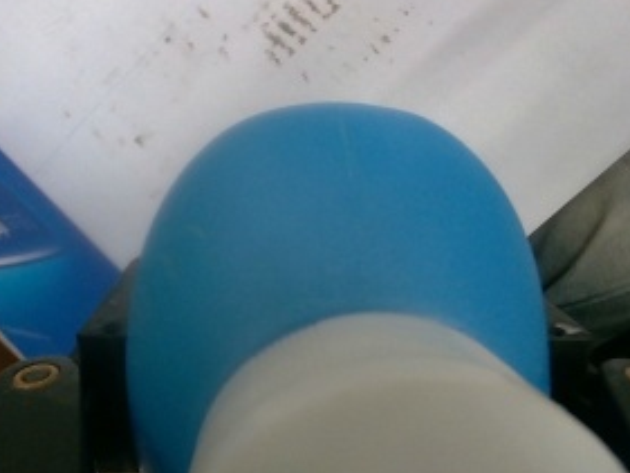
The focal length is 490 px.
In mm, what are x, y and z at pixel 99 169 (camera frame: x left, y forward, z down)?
(165, 359, -52)

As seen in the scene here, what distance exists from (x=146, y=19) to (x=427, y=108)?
0.706ft

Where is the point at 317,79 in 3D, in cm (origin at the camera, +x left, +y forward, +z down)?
(-0.1, 36.2, -11.5)

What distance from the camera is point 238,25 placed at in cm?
35.2

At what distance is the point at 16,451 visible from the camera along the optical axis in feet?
0.198

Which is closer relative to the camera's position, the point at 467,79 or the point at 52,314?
the point at 52,314

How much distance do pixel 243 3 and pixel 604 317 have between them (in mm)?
453

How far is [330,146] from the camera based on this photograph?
8.8 cm

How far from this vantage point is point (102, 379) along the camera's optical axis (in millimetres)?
86

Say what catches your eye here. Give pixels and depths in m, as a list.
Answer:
- sheet (330, 79): 0.363 m

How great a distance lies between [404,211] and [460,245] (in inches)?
0.42

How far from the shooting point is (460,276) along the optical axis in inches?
3.17

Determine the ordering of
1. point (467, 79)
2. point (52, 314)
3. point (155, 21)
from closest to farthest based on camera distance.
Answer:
point (52, 314) < point (155, 21) < point (467, 79)

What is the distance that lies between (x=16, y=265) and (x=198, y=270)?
234mm

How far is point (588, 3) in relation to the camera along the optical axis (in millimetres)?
369

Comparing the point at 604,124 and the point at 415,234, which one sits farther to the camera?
the point at 604,124

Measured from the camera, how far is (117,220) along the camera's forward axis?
14.43 inches

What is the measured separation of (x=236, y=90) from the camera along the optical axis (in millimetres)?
358
